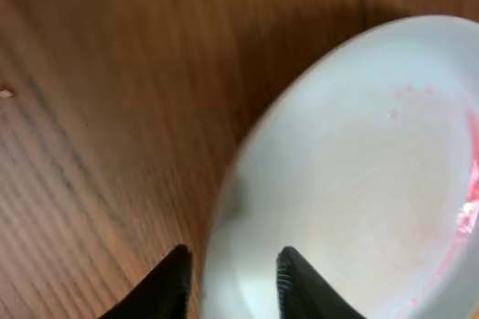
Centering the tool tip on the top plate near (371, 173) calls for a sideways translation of 78 mm to the right.
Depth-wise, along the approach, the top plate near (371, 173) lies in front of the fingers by 75 mm.
